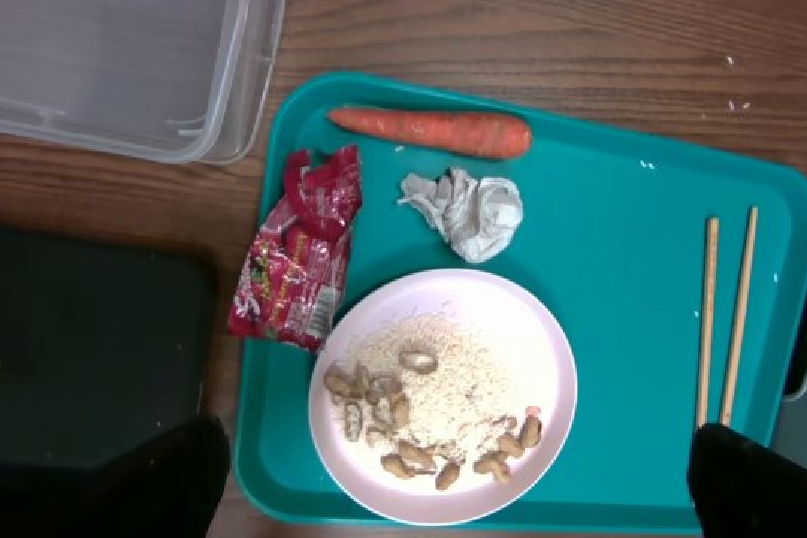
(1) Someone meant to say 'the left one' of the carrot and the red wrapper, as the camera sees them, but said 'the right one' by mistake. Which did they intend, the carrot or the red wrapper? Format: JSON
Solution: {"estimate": "the red wrapper"}
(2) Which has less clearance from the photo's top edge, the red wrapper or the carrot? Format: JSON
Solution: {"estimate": "the carrot"}
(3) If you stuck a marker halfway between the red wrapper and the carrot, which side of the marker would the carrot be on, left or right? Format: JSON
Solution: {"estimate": "right"}
